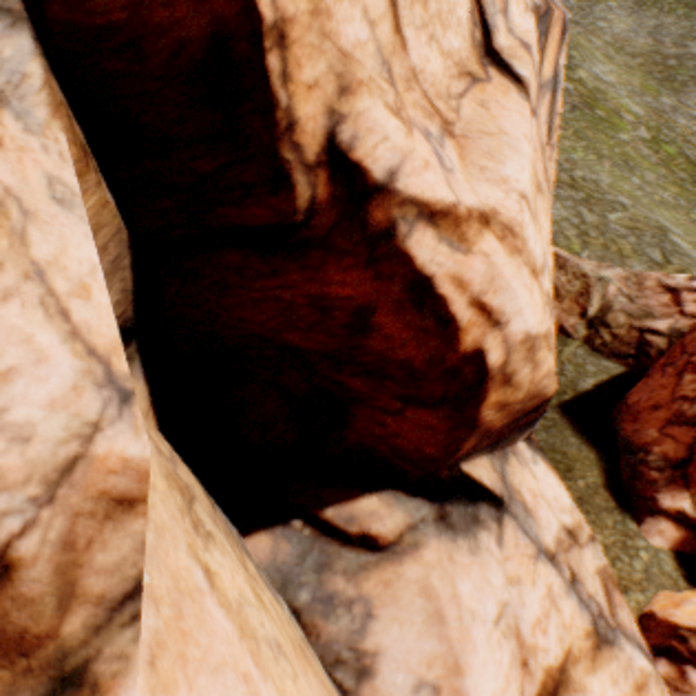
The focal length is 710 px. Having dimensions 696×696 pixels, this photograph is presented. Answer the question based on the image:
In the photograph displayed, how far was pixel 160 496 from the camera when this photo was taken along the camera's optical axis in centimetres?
636

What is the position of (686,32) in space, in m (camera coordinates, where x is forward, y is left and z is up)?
(73.30, -33.81, 32.43)

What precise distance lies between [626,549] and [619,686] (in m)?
7.47

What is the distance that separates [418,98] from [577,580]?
6.52m

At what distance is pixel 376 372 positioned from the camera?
25.7ft

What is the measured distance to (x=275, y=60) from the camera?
5.88 metres

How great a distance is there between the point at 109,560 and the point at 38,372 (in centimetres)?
119

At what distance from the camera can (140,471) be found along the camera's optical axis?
4.54m

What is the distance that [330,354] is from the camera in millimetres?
7749

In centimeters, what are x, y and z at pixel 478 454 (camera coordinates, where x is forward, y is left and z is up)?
(999, -160, -126)

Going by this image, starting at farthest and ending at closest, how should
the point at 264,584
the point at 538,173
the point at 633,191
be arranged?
the point at 633,191 → the point at 538,173 → the point at 264,584

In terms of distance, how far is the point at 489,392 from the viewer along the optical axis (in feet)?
27.5

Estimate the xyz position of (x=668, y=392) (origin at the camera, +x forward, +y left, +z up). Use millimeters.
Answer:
(20341, -8021, -858)

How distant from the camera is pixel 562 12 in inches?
538

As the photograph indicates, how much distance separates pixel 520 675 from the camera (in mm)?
9021

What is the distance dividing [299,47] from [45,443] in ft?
13.3

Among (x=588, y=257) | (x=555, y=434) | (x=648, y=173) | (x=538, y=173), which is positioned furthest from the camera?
(x=648, y=173)

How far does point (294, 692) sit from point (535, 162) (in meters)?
7.17

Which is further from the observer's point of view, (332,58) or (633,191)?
(633,191)

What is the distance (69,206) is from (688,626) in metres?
13.9

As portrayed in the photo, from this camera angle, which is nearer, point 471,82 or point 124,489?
point 124,489

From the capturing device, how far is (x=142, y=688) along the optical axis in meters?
4.95

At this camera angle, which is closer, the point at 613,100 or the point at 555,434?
the point at 555,434
